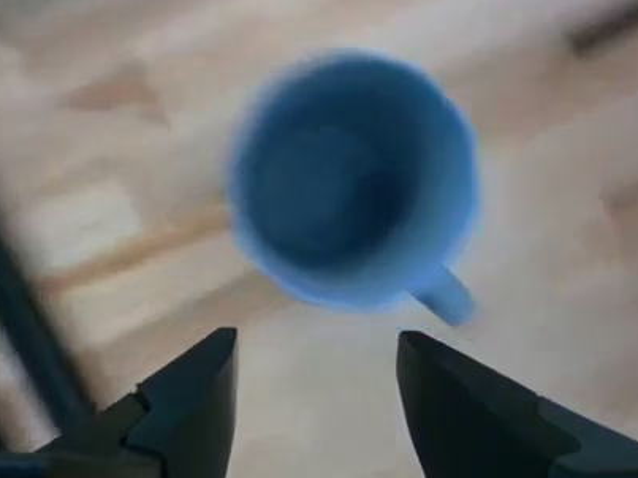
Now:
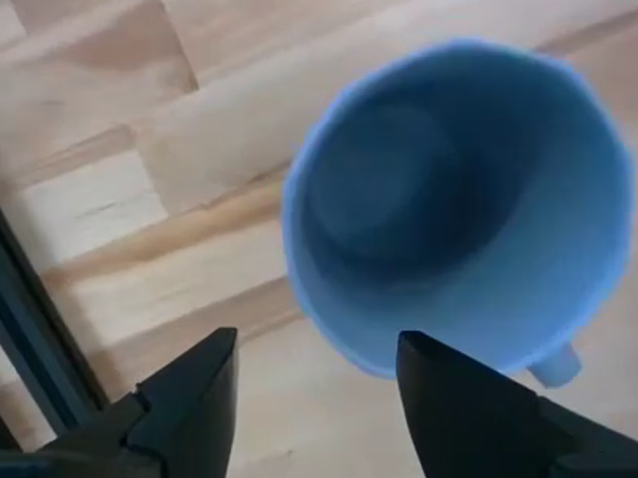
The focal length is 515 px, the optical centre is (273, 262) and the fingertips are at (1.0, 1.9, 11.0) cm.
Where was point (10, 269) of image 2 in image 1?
[12, 280]
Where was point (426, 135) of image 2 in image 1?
[347, 146]
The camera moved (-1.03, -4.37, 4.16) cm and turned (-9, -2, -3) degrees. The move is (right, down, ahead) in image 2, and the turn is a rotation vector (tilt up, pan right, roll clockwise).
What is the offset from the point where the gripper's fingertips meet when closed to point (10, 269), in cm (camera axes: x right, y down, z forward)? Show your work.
Same point in image 1: (12, 280)
Lens distortion: small
Without the rotation = (12, 280) rotated by (9, 2, 3) degrees = (34, 186)
Parallax in y = 186 - 269 = -83 px
Pixels from centre = 186 - 262 = -76 px
Depth = (focal length * move down - pixels from centre * move ahead) / parallax = (515 * (-4.37) - (-76) * 4.16) / (-83) = (-2250.55 - (-316.16)) / (-83) = -1934.39 / (-83) = 23.3 cm
Right of the camera = (x - centre x) * depth / focal length = (10 - 273) * 23.3 / 515 = -11.9 cm
Down from the camera = (y - centre y) * depth / focal length = (269 - 262) * 23.3 / 515 = 0.3 cm
Offset = (right, down, depth) - fingertips = (-11.9, 0.3, 23.3) - (1.0, 1.9, 11.0) = (-12.9, -1.6, 12.3) cm
Between the fingers? no
